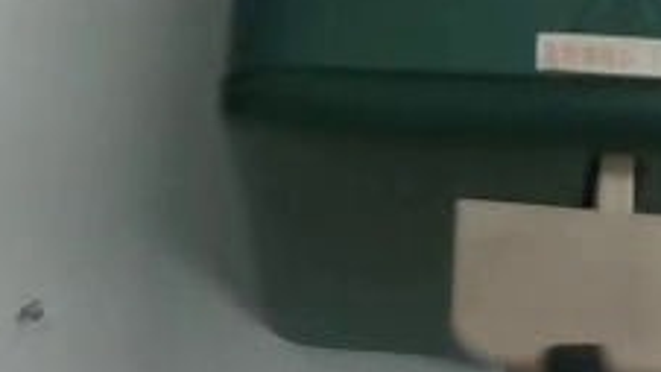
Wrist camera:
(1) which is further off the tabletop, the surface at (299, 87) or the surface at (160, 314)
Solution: The surface at (299, 87).
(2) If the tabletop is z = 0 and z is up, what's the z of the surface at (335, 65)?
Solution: ~16.2 cm.
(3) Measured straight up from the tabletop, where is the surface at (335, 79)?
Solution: ~16.1 cm.
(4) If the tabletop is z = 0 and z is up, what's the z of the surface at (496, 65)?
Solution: ~16.3 cm.
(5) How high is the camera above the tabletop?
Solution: ~40.9 cm.
